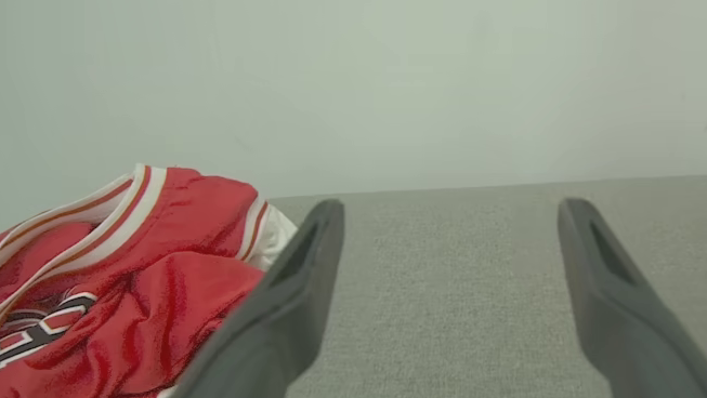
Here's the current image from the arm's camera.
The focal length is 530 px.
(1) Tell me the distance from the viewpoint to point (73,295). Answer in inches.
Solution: 12.3 inches
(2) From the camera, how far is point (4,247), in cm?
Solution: 32.3 centimeters
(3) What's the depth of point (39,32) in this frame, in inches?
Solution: 28.5 inches
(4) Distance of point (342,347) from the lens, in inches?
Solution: 12.8 inches
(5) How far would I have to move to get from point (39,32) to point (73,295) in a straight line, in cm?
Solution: 54.4 centimeters
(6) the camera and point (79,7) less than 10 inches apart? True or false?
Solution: false
